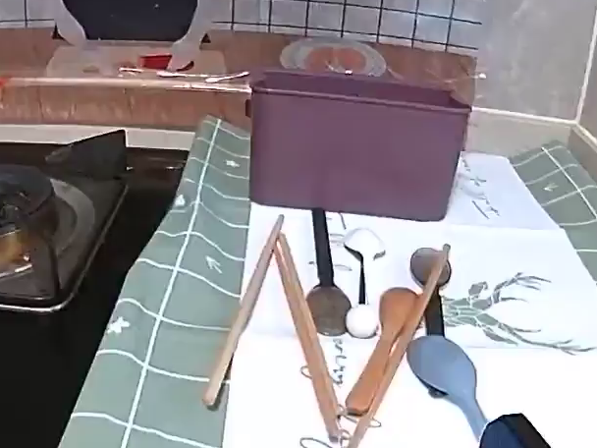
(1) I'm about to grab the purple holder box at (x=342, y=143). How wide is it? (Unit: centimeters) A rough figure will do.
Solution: 18 cm
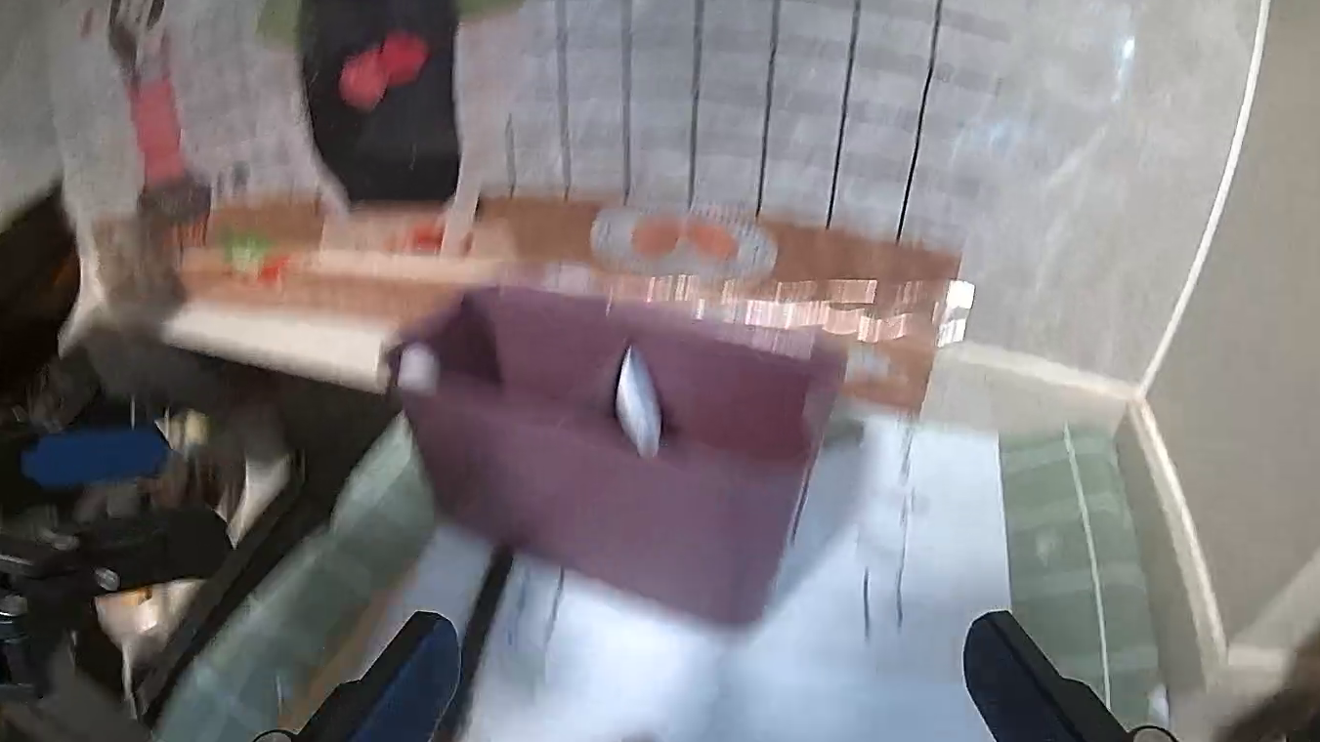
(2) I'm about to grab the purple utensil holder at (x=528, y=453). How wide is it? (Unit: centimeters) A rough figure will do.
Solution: 12 cm
